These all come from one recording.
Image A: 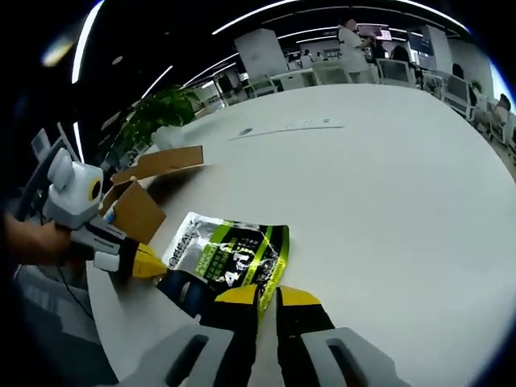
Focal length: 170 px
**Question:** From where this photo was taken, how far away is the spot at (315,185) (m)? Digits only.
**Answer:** 0.200

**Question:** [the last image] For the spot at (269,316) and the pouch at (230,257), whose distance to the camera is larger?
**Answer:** pouch at (230,257)

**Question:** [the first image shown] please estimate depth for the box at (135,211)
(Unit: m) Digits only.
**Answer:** 0.218

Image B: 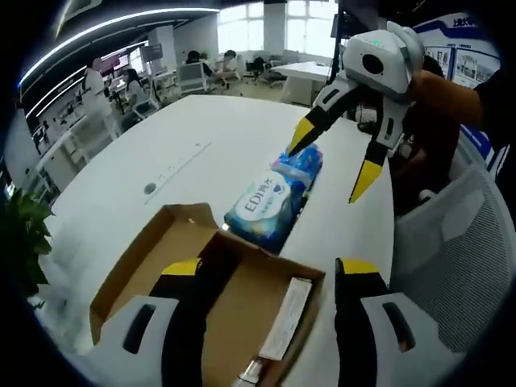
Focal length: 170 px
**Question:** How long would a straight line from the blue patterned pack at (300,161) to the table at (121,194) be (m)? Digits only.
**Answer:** 0.505

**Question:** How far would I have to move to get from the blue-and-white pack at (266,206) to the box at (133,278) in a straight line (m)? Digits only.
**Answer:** 0.290

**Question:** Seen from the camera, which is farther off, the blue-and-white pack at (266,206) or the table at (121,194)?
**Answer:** table

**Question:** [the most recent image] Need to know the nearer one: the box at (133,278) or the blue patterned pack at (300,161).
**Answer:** box

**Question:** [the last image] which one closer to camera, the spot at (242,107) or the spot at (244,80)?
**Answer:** spot at (242,107)

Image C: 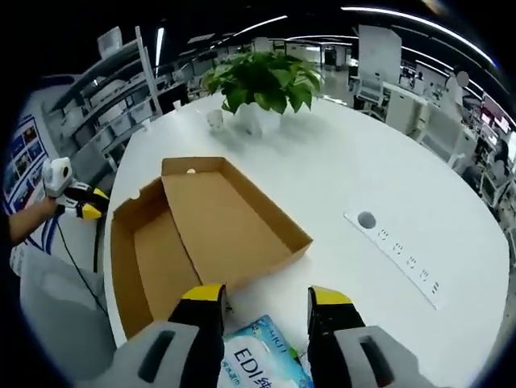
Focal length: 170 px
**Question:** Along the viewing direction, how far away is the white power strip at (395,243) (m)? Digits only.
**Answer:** 0.256

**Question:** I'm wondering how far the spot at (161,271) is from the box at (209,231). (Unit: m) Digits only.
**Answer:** 0.151

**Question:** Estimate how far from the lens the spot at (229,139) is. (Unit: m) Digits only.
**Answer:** 0.560

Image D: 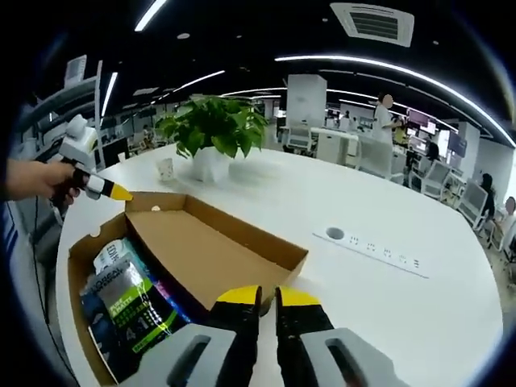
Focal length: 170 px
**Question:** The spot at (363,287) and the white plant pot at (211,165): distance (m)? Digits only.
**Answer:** 0.544

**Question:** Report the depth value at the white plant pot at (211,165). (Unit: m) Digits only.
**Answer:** 0.544

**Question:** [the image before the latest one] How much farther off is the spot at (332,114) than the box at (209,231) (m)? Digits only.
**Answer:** 0.405

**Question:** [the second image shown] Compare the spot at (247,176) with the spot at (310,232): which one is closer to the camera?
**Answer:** spot at (310,232)

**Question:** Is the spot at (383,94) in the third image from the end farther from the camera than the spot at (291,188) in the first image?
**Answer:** Nope

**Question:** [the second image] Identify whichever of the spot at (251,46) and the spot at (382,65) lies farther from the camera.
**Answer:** spot at (251,46)

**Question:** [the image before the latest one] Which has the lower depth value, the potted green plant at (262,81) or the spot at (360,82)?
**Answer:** potted green plant at (262,81)

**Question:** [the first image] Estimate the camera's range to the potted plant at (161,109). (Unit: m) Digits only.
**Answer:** 0.512

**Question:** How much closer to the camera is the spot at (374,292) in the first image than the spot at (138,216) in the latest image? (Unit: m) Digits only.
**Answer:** 0.147

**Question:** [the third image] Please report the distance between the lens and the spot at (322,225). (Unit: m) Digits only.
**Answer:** 0.304

